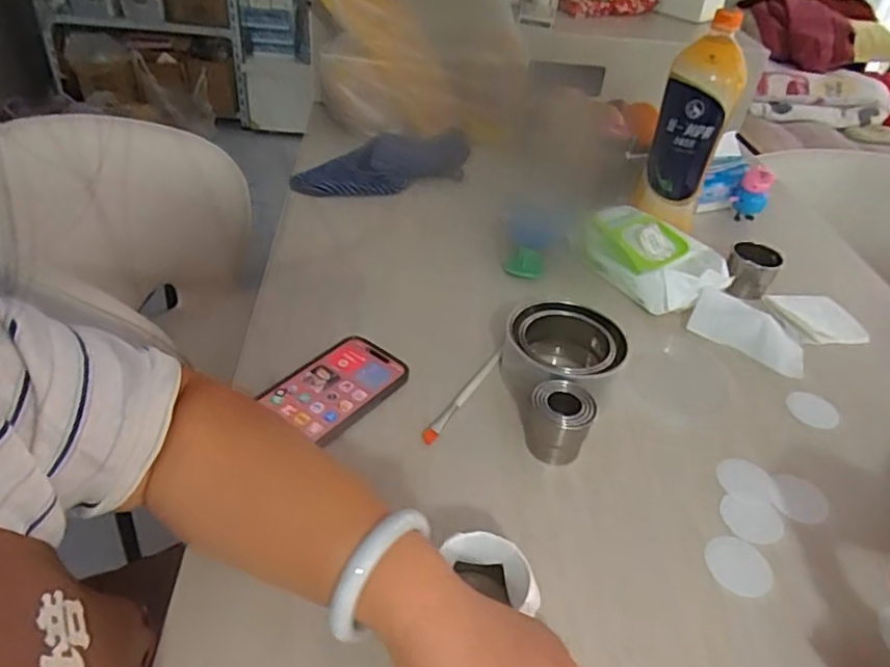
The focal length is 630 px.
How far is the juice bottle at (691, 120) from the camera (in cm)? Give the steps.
Edge pixels: (733, 9), (654, 217)
True size ≈ 27.1 cm
Apparent size = sqrt((733 - 654)^2 + (217 - 9)^2) = 222 px
Distance = focal length * true size / apparent size = 630 * 27.1 / 222 = 76.9 cm
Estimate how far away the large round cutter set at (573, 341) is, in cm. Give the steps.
Edge pixels: (504, 339), (627, 343)
True size ≈ 11.8 cm
Apparent size = sqrt((627 - 504)^2 + (343 - 339)^2) = 123 px
Distance = focal length * true size / apparent size = 630 * 11.8 / 123 = 60.4 cm
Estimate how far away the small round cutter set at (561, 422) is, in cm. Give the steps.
Edge pixels: (561, 380), (561, 465)
True size ≈ 7.3 cm
Apparent size = 465 - 380 = 85 px
Distance = focal length * true size / apparent size = 630 * 7.3 / 85 = 54.1 cm
